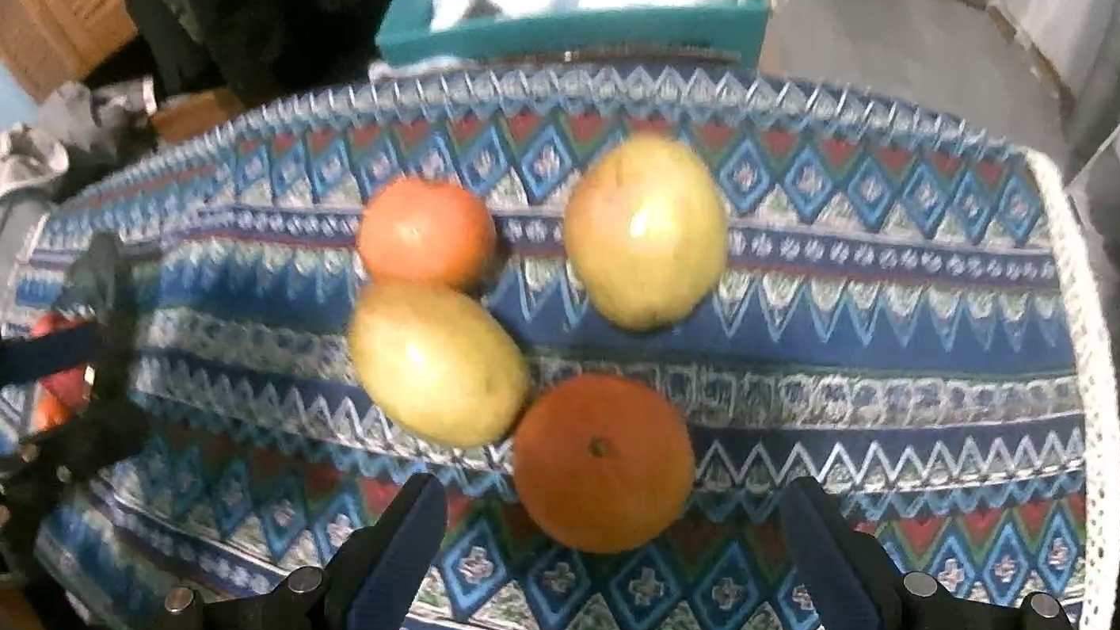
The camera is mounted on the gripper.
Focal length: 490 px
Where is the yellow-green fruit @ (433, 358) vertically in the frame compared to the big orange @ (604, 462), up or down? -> up
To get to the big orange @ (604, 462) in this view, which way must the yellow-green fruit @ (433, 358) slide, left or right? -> right
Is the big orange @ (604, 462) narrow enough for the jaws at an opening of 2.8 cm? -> nope
